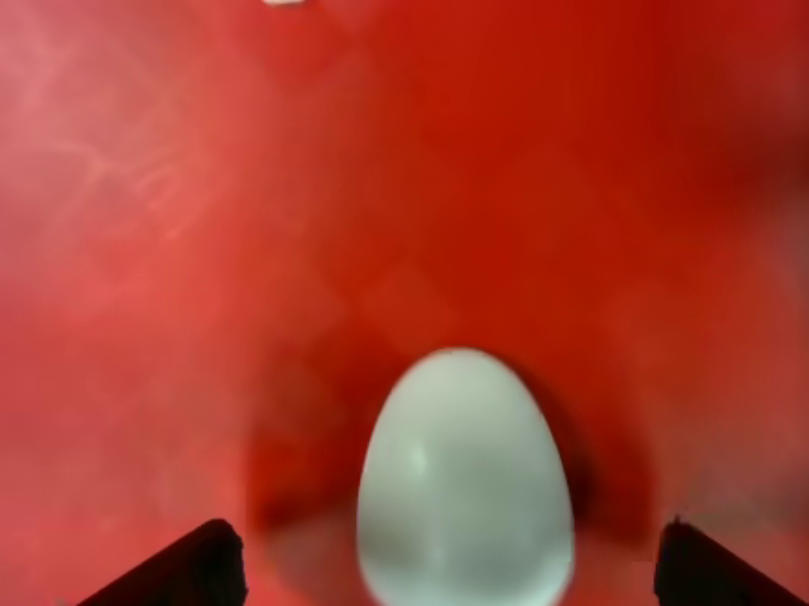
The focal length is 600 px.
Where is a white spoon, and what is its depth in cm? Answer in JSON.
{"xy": [466, 547], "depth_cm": 9.6}
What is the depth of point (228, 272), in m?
0.089
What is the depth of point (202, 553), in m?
0.081
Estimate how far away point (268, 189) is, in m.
0.085
